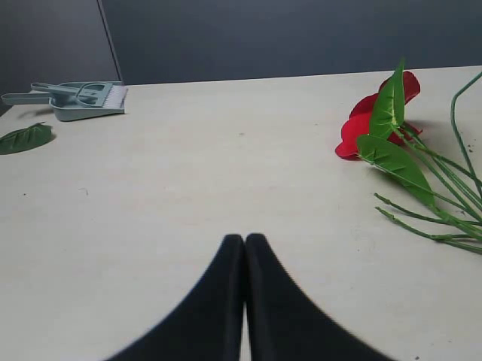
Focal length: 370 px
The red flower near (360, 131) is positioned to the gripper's right.
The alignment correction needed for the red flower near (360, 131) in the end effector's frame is 13.9 centimetres to the right and 4.4 centimetres down.
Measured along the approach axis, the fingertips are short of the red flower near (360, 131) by 31.7 centimetres.
